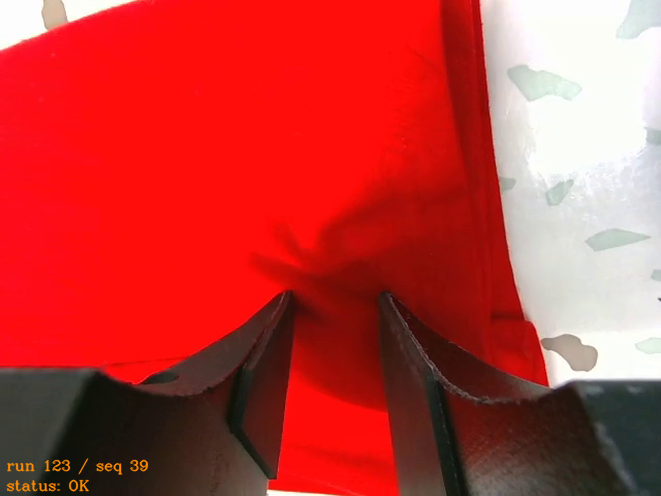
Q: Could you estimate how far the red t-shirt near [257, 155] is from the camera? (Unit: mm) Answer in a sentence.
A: It's roughly 134 millimetres from the lens.
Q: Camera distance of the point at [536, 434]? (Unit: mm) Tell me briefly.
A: Roughly 38 millimetres.
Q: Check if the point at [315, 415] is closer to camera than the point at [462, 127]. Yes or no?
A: no
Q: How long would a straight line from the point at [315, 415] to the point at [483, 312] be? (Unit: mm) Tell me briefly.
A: Roughly 93 millimetres in a straight line.
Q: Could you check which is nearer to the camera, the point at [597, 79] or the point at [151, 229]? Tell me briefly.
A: The point at [597, 79], by the look of it.
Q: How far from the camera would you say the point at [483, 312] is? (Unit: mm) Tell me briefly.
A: About 133 millimetres.
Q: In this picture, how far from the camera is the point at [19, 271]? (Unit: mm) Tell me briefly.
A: Maybe 184 millimetres.
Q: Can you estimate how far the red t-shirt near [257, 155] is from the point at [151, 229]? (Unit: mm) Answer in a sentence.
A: They're about 58 millimetres apart.
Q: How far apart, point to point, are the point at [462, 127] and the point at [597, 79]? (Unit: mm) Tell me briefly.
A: About 34 millimetres.
